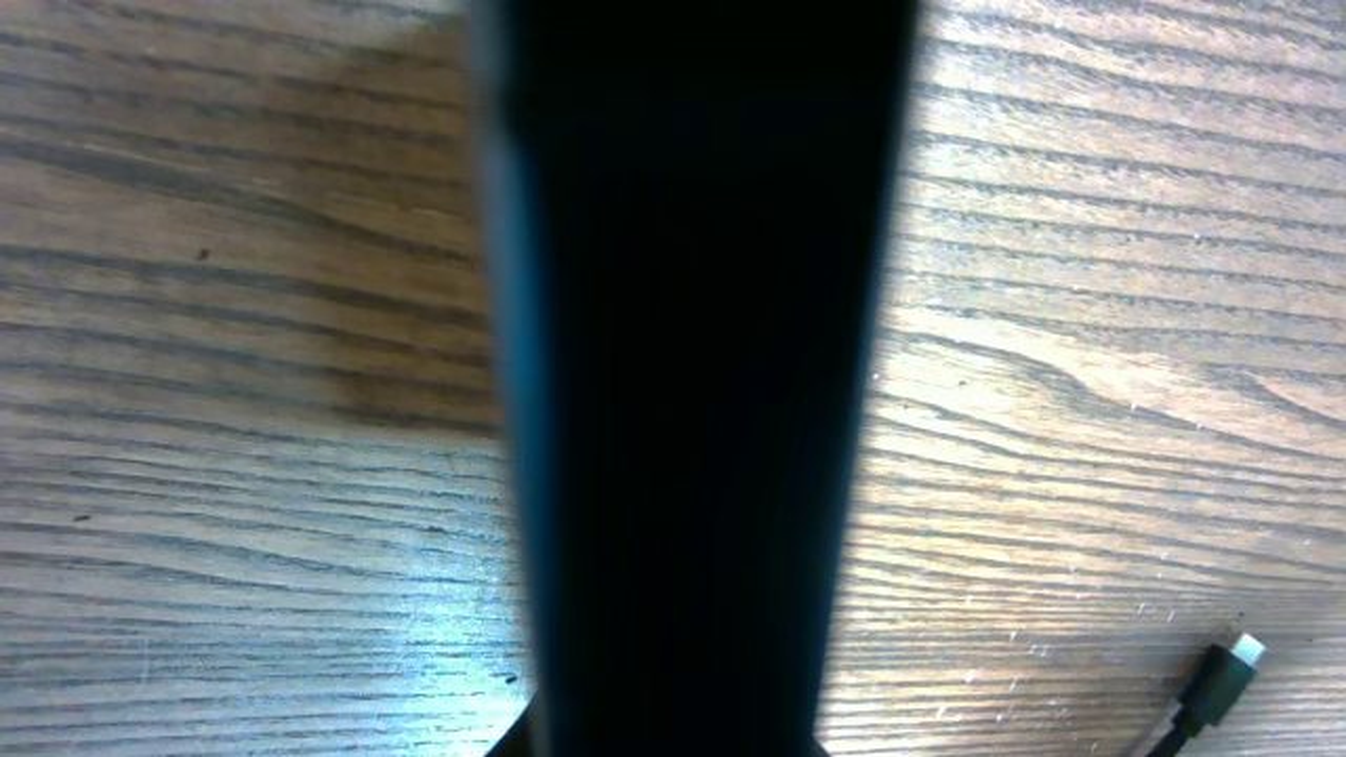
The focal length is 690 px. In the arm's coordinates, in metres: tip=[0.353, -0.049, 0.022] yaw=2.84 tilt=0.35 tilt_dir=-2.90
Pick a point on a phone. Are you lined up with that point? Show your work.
Phone: pixel (695, 379)
Going straight down, the gripper lands at: (616, 515)
Offset right in the image ≈ 0.014 m
Offset up in the image ≈ 0.025 m
Image right, in the arm's axes = (cos(yaw), sin(yaw)) = (cos(2.84), sin(2.84)) = (-0.955, 0.297)
Image up, in the arm's axes = (-sin(yaw), cos(yaw)) = (-0.297, -0.955)
Move = offset right × image right + offset up × image up = 0.014 × (-0.955, 0.297) + 0.025 × (-0.297, -0.955) = (-0.021, -0.020) m
Target = tip + move = (0.353, -0.049) + (-0.021, -0.020) = (0.332, -0.069) m
Length of the move = √((-0.021)² + (-0.020)²) = 0.029 m
Lined up (within 0.02 m)? 0.029 ≥ 0.02, so no
